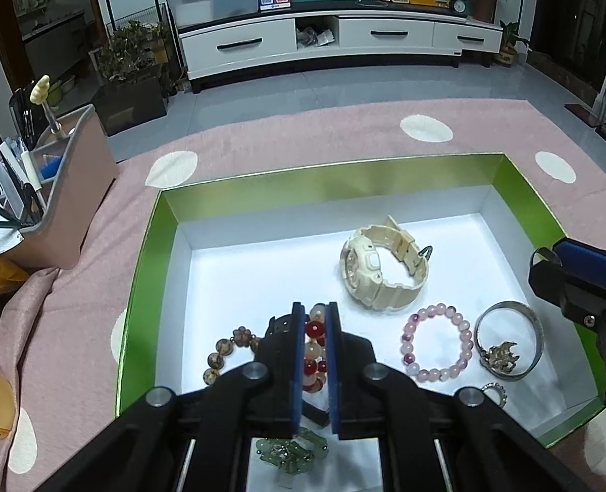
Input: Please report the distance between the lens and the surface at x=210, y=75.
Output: 147.2 cm.
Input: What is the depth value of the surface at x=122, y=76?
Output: 132.4 cm.
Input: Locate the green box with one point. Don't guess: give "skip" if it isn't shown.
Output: x=327, y=184
